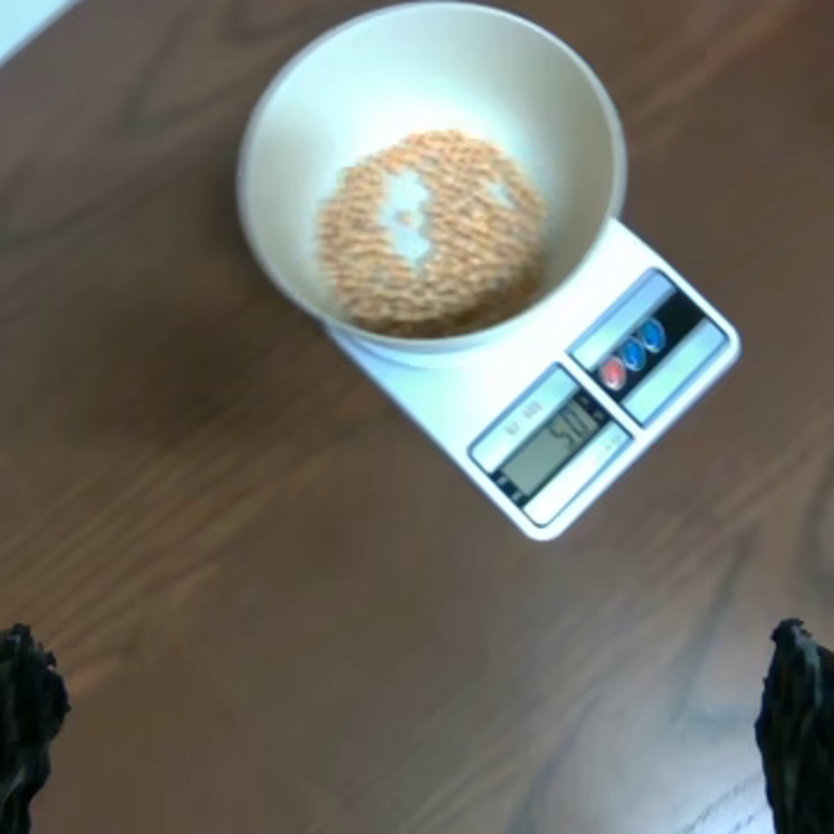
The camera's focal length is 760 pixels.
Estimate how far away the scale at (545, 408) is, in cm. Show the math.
Physical size ≈ 15.2 cm
Edges: (436, 442), (639, 238)
Size in the image = √((639 - 436)² + (442 - 238)²) = 288 px
Distance = focal length × physical size / size in the image = 760 × 15.2 / 288 = 40.1 cm
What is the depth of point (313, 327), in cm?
42.5
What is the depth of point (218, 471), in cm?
41.1
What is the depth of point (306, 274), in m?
0.36
